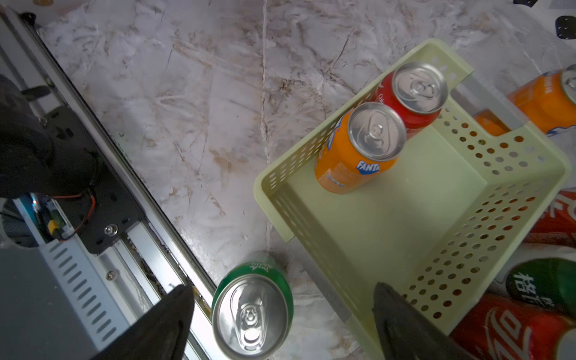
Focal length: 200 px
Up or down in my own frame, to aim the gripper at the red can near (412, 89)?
Up

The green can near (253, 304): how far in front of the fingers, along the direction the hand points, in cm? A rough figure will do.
4 centimeters

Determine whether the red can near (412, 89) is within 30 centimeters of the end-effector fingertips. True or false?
True

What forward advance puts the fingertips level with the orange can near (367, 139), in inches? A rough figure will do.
4 inches

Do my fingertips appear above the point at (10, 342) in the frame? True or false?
True

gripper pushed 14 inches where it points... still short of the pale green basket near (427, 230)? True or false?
False

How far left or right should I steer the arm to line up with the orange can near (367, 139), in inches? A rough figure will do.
3 inches to the right

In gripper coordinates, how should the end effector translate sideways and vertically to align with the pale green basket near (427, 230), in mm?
195 millimeters to the right and 95 millimeters down

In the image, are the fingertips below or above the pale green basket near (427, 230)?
Below

